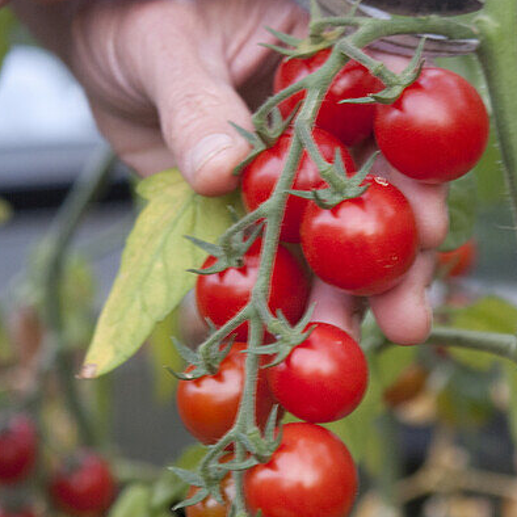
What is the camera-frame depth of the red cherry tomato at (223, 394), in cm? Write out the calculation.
Edges: (184, 426), (264, 373)
Physical span parallel to the image plane ≈ 3.4 cm
Span in pixels = √((264 - 184)² + (426 - 373)²) = 96 px
Focal length ≈ 1220 px
Depth = focal length · physical span / span in pixels = 1220 · 3.4 / 96 = 43.2 cm
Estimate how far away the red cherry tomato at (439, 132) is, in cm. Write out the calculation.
Edges: (431, 66), (431, 184)
Physical span parallel to the image plane ≈ 4.1 cm
Span in pixels = 184 - 66 = 118 px
Depth = focal length · physical span / span in pixels = 1220 · 4.1 / 118 = 42.4 cm
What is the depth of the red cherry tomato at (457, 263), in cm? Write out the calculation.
Edges: (473, 240), (441, 278)
Physical span parallel to the image plane ≈ 2.9 cm
Span in pixels = √((473 - 441)² + (278 - 240)²) = 50 px
Depth = focal length · physical span / span in pixels = 1220 · 2.9 / 50 = 70.8 cm
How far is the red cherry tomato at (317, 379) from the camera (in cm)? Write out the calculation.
Edges: (318, 322), (318, 424)
Physical span parallel to the image plane ≈ 3.4 cm
Span in pixels = 424 - 322 = 102 px
Depth = focal length · physical span / span in pixels = 1220 · 3.4 / 102 = 40.7 cm
